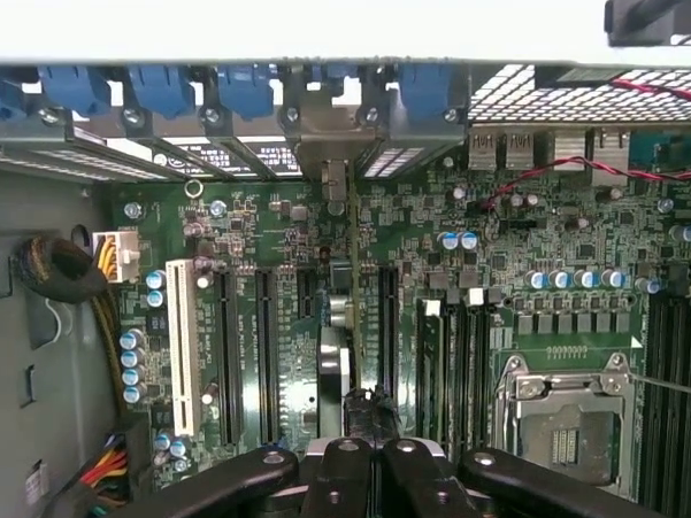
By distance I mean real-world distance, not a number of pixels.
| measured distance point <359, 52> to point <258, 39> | 0.017 metres |
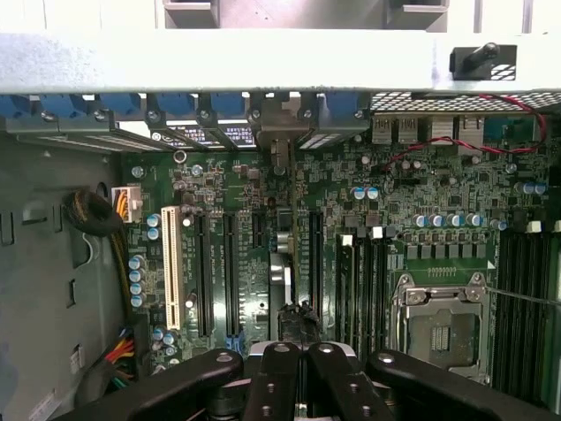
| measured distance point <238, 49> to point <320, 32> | 0.023 metres |
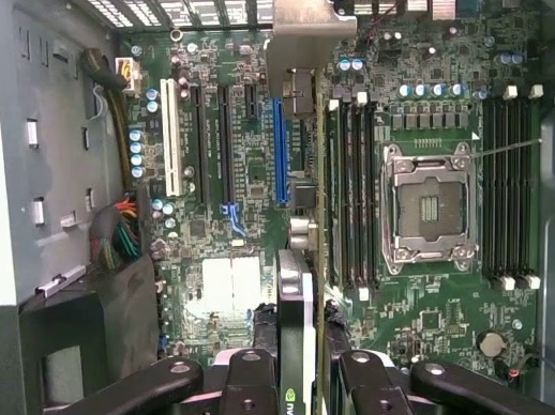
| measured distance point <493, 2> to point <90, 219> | 0.329 metres |
